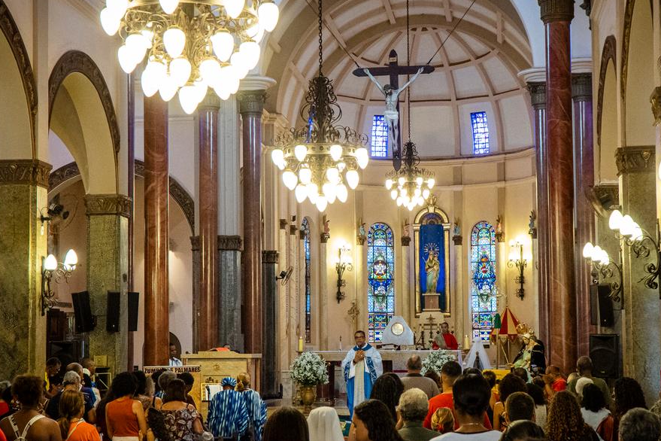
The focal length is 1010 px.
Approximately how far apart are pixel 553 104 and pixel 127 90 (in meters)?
6.86

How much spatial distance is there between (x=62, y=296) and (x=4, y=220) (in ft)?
41.0

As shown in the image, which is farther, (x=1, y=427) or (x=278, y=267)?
(x=278, y=267)

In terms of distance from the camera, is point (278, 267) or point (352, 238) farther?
point (352, 238)

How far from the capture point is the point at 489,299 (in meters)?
32.1

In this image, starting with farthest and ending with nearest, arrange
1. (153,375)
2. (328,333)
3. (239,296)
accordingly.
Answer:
(328,333) → (239,296) → (153,375)

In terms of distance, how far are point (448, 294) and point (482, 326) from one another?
1.50 metres

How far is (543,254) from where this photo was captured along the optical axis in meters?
17.3

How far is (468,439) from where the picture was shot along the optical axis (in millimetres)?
4621

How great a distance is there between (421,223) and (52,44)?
2057 centimetres

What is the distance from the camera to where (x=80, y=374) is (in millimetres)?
11261

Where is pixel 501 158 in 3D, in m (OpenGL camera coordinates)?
(5.45, 1.98, -32.10)

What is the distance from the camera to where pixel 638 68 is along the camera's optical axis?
12.2 metres

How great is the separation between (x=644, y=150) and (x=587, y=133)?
7010 millimetres

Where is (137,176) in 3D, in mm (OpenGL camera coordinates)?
(-4695, 1072, -24811)

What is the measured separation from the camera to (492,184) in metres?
32.4

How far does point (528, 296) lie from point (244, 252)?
39.7ft

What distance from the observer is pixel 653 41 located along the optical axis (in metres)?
10.8

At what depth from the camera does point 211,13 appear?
8.13m

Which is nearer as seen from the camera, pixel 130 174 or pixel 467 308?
pixel 130 174

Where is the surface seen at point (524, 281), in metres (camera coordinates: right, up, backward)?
(6.03, -1.90, -31.18)

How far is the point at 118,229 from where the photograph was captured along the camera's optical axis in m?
15.9

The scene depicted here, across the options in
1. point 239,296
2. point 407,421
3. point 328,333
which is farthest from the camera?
point 328,333
